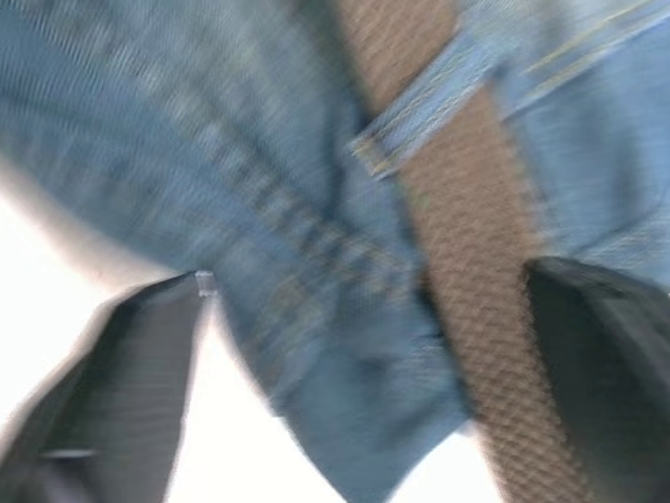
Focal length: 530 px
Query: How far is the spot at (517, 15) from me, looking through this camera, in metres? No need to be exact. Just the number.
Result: 0.15
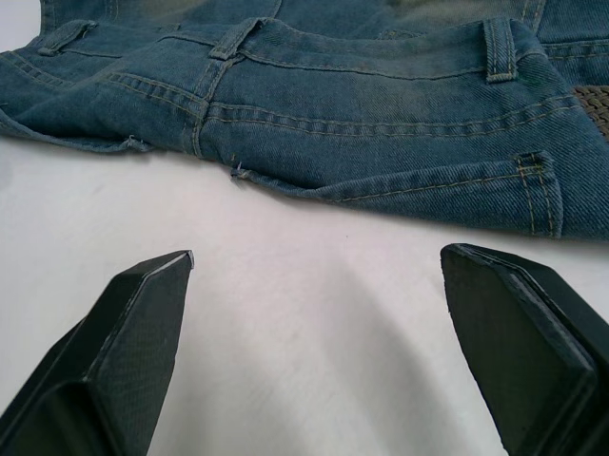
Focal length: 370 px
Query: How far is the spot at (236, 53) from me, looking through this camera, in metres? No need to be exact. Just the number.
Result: 0.22
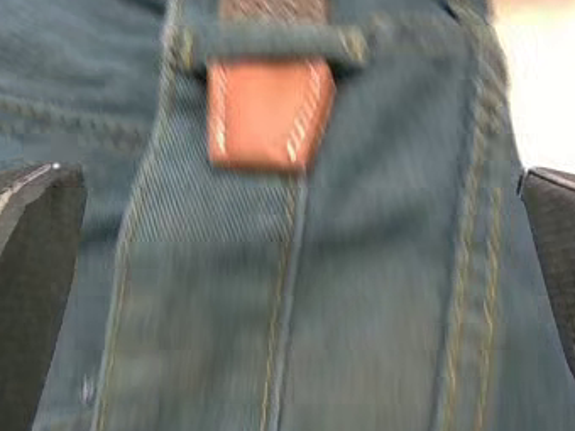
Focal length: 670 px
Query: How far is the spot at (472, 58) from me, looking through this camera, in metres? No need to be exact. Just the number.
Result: 0.21
